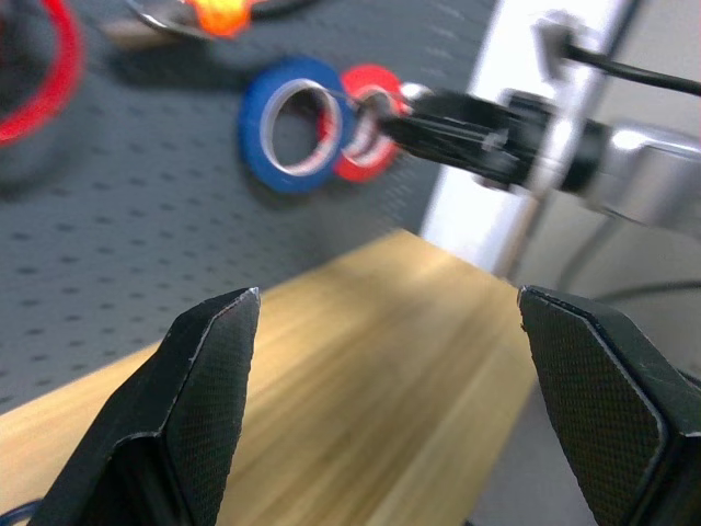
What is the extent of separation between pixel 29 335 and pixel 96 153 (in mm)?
147

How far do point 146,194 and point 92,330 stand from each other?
0.409 feet

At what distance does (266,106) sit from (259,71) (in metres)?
0.03

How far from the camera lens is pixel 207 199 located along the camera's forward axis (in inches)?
14.81

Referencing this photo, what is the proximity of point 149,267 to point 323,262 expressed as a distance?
0.882 ft

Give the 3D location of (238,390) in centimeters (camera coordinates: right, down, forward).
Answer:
(-2.3, 2.6, 8.9)

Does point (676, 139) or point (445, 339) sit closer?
point (676, 139)

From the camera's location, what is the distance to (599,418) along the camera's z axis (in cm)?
7.2

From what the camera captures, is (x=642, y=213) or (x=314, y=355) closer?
(x=642, y=213)

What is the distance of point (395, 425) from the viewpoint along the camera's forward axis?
381 millimetres

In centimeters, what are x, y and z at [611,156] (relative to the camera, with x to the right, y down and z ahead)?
(14.7, -6.1, 24.1)

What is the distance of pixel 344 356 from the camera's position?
17.21 inches

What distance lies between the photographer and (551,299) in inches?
3.61

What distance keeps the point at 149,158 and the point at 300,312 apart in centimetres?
22.4

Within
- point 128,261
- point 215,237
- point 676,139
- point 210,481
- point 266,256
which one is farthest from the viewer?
point 266,256

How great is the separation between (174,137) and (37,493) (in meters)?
0.25

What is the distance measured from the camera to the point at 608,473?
6.9 cm

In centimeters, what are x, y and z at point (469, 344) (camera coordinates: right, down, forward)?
(13.8, 9.3, 50.5)

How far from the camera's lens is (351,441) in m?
0.36

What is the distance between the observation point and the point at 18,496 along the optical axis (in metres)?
0.27

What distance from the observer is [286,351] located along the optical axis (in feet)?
1.38

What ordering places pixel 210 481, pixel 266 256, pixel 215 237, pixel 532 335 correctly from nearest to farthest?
pixel 210 481 < pixel 532 335 < pixel 215 237 < pixel 266 256

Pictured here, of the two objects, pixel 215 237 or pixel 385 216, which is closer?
pixel 215 237
